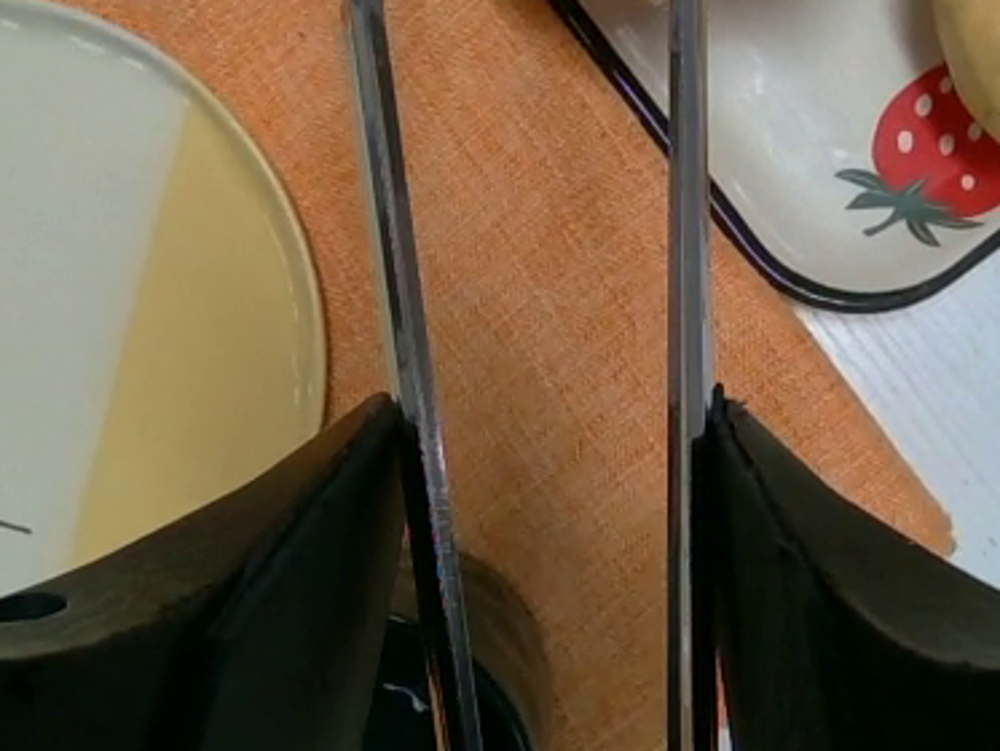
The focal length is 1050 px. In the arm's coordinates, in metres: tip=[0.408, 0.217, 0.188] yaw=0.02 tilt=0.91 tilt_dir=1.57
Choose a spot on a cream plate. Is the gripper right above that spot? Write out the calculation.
Cream plate: at (36, 315)
Spot straight below the gripper: (560, 372)
Offset right in the image ≈ -0.153 m
Offset up in the image ≈ 0.015 m
Image right, in the arm's axes = (cos(yaw), sin(yaw)) = (cos(0.02), sin(0.02)) = (1.000, 0.020)
Image up, in the arm's axes = (-sin(yaw), cos(yaw)) = (-0.020, 1.000)
Move = offset right * image right + offset up * image up = -0.153 * (1.000, 0.020) + 0.015 * (-0.020, 1.000) = (-0.153, 0.012) m
New position = tip + move = (0.408, 0.217) + (-0.153, 0.012) = (0.255, 0.229) m
Length of the move = sqrt((-0.153)^2 + 0.012^2) = 0.153 m
Lined up (within 0.02 m)? 0.153 >= 0.02, so no
